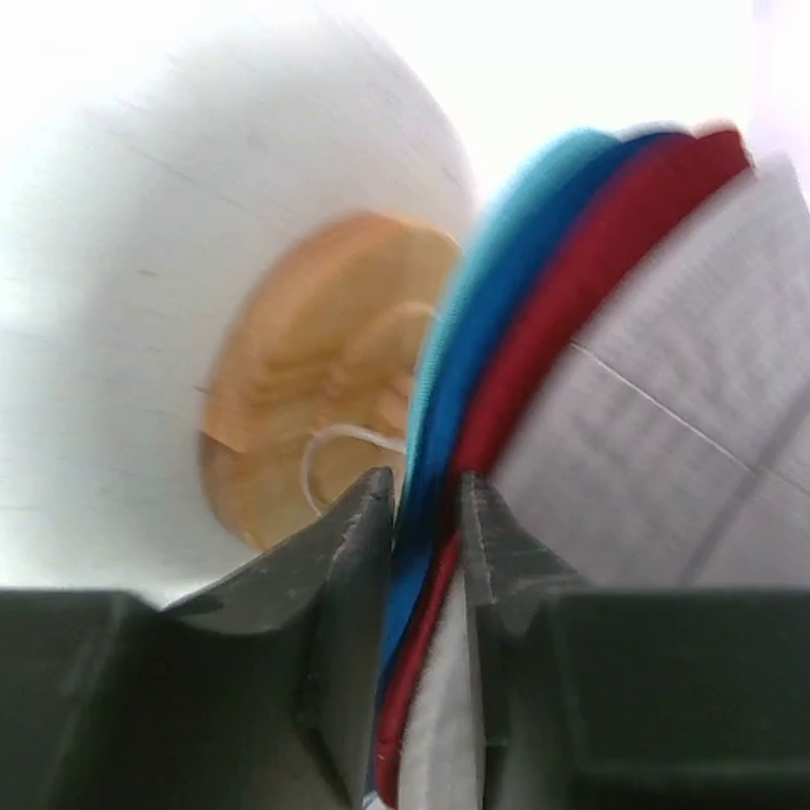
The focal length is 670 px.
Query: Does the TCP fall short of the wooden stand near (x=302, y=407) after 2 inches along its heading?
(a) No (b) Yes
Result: b
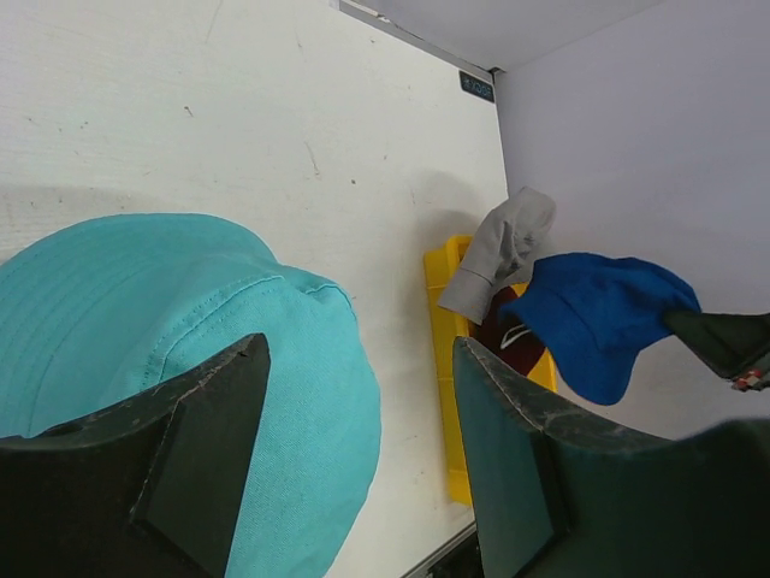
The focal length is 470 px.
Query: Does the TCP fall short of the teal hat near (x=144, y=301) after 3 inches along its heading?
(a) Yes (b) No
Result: b
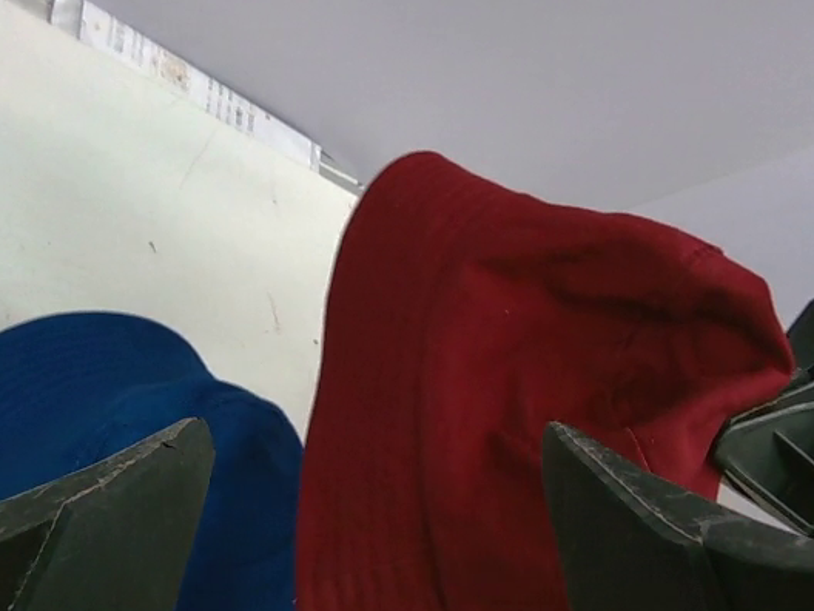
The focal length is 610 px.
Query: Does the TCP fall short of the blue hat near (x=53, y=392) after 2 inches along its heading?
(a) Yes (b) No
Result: a
